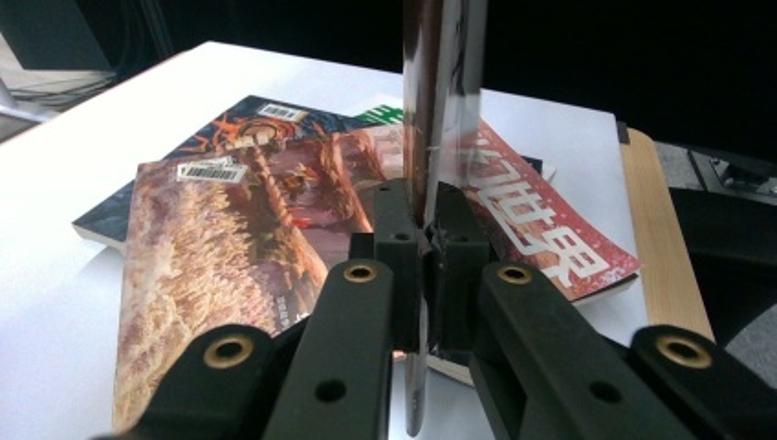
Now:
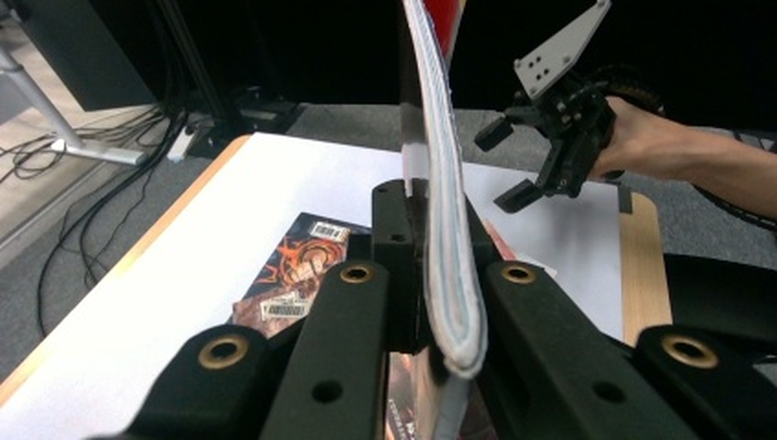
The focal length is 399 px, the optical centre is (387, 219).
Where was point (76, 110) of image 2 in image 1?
[15, 71]
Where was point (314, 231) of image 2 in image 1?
[263, 111]
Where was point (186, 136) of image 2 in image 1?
hidden
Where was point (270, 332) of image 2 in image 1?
[184, 192]
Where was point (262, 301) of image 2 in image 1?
[181, 164]
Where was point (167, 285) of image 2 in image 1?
[59, 159]
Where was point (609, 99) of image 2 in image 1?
out of view
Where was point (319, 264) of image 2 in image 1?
[264, 139]
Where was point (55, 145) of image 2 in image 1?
out of view
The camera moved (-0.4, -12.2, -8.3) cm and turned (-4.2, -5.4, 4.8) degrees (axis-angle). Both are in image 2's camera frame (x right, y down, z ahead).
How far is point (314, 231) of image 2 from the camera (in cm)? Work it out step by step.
Same point in image 1: (263, 111)
Lens distortion: small
Corrected for the turn = (263, 111) rotated by (4.2, 5.4, -4.8) degrees = (291, 91)
Disparity in y = 91 - 231 = -140 px
Pixels from centre = 91 - 219 = -128 px
Depth = (focal length * move down - pixels from centre * move ahead) / disparity = (399 * (-12.2) - (-128) * (-8.3)) / (-140) = (-4867.8 - 1062.4) / (-140) = -5930.2 / (-140) = 42.4 cm
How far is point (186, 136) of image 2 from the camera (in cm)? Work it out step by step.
Same point in image 1: hidden, so can't triangulate
Depth by eye ≈ 177.0 cm
